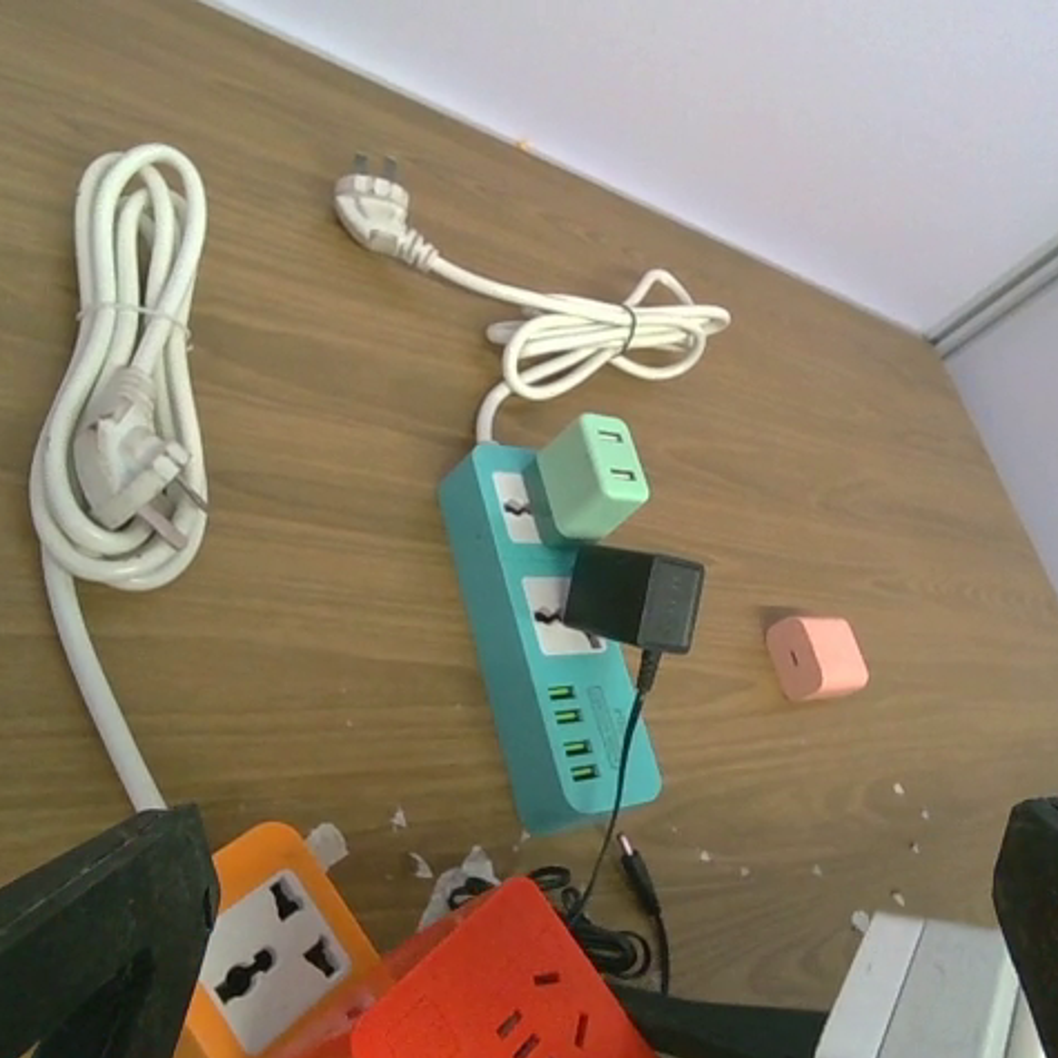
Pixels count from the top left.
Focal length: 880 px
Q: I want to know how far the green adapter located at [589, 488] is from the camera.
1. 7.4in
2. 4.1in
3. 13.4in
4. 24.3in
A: 3. 13.4in
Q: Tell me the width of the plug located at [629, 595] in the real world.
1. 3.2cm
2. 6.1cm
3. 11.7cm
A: 1. 3.2cm
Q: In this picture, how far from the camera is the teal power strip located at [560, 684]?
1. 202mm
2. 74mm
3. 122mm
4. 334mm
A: 4. 334mm
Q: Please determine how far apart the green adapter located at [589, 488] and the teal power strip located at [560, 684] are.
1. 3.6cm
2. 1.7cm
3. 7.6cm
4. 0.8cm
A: 3. 7.6cm
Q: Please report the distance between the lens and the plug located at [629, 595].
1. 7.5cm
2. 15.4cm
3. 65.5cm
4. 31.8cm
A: 4. 31.8cm
